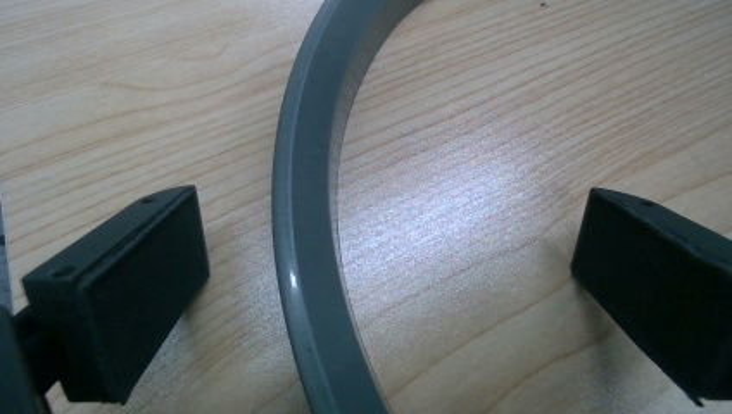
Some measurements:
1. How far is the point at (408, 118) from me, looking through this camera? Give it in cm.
That's 11 centimeters.
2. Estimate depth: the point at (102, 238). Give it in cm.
Looks like 6 centimeters.
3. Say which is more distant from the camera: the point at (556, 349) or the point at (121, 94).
The point at (121, 94), by depth.
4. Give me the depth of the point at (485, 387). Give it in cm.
About 9 centimeters.
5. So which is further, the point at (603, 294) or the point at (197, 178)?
The point at (197, 178) sits farther back.
